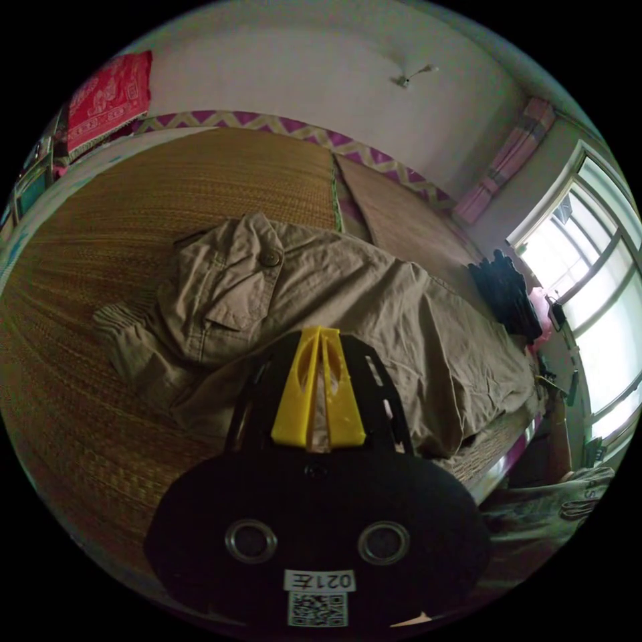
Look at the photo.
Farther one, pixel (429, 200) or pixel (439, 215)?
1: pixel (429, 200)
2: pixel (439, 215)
1
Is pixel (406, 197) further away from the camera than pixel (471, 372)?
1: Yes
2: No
1
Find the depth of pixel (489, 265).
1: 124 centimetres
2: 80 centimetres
2
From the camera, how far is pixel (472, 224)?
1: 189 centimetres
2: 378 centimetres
1
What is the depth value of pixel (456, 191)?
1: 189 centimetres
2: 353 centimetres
1
